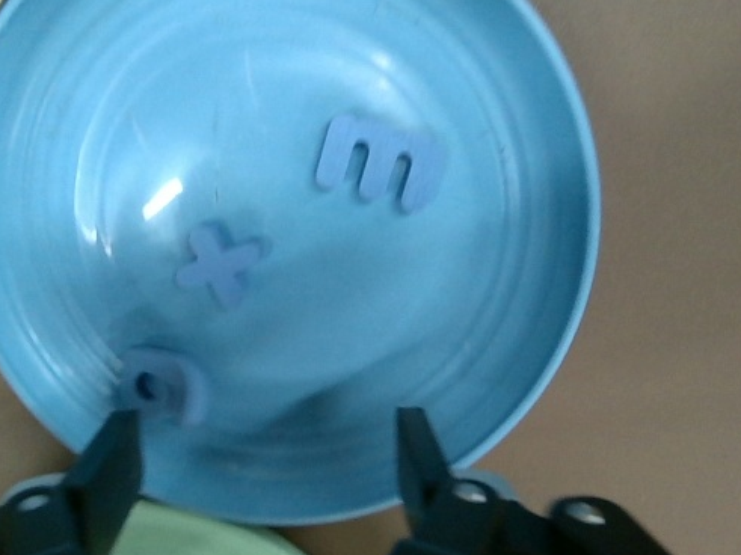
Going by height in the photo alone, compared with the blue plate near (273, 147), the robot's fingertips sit lower.
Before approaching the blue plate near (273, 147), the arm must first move 0.1 centimetres right and 7.9 centimetres up.
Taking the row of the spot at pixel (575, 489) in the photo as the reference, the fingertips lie above it.
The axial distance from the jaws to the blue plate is 3.9 centimetres.
